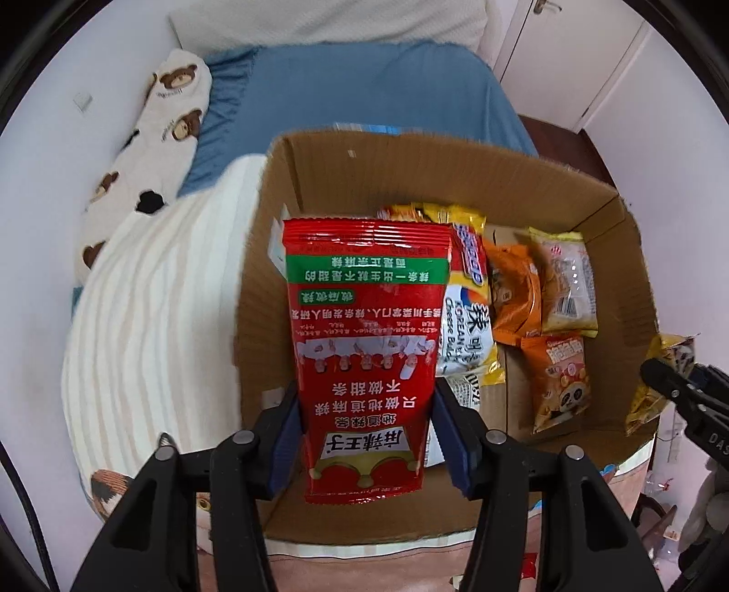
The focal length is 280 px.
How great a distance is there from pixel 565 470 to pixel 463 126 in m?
0.91

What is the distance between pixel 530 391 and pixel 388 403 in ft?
0.64

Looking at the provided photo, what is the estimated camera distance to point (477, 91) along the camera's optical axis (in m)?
0.74

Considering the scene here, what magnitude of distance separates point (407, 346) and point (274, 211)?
0.13 m

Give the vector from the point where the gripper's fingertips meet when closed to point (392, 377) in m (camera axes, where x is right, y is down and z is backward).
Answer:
(0.010, -0.010, 0.029)

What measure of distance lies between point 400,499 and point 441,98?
1035 mm

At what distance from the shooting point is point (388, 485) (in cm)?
11.0

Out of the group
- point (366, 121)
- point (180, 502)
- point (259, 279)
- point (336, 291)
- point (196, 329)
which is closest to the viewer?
point (180, 502)

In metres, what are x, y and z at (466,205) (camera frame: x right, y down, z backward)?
(0.093, -0.097, -0.235)

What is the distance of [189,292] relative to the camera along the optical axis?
0.719 feet

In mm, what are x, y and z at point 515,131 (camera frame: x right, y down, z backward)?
(495, -590, -693)

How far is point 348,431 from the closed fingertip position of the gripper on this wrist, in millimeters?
31

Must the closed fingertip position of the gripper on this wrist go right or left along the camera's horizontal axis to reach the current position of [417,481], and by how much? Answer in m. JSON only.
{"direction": "right", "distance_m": 0.024}

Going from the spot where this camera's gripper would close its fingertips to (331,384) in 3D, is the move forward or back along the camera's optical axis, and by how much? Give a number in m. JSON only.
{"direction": "back", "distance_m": 0.032}

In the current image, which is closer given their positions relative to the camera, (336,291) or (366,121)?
(336,291)

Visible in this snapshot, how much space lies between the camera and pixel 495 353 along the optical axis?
0.715 ft

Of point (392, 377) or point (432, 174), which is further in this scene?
point (432, 174)

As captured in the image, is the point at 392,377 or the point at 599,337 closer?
the point at 392,377

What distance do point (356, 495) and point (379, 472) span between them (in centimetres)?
1.7

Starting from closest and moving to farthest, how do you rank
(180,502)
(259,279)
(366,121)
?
(180,502)
(259,279)
(366,121)

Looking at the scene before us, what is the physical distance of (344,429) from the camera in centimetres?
10.3

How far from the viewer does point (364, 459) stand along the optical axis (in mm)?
106

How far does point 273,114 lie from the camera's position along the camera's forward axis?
701 millimetres

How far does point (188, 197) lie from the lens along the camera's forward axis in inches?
11.65

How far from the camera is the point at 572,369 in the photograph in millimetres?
197

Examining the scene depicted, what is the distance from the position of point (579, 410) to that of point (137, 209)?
99.5 cm

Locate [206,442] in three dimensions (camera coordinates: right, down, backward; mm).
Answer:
(-151, 125, -212)
